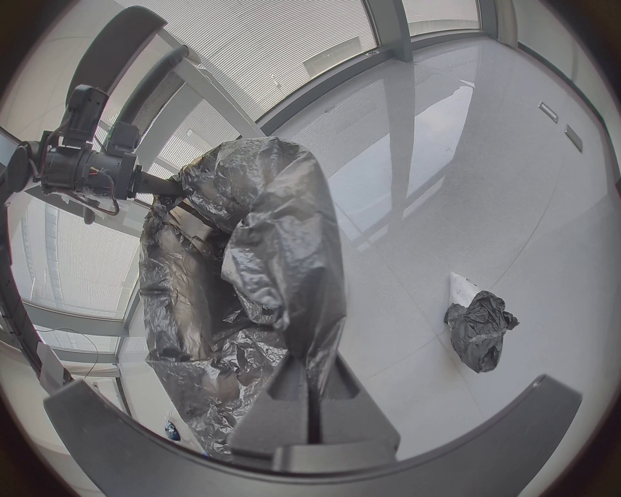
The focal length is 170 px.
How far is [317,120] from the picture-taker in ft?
1.854

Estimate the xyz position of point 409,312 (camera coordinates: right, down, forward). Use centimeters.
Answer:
(20.7, 13.1, 30.3)

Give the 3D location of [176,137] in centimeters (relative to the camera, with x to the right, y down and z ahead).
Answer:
(-56.1, -47.2, 50.5)

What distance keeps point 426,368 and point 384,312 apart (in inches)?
6.06

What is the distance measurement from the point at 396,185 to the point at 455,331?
342 millimetres

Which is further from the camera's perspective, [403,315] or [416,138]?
[416,138]

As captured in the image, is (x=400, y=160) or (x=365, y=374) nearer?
(x=365, y=374)

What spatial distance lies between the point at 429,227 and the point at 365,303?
0.724 ft

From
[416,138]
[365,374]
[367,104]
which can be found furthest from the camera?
[367,104]

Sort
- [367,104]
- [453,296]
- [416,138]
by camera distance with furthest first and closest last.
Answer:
1. [367,104]
2. [416,138]
3. [453,296]

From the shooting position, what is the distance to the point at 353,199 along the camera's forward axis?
42.0cm

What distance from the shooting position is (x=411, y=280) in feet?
1.041

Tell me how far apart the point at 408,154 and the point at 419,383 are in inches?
21.98

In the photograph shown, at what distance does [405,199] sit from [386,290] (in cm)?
22.1

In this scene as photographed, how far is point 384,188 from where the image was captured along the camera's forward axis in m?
0.391

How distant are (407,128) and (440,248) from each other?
0.379 metres

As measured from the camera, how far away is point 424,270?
310 millimetres

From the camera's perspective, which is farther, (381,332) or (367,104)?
(367,104)

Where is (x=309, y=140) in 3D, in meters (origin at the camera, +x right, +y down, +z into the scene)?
(0.000, -0.395, 0.549)

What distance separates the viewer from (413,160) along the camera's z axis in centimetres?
37.2

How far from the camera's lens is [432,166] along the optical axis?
0.345 meters

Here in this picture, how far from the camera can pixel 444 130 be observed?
0.345m

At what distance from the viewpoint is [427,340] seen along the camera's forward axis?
0.271m
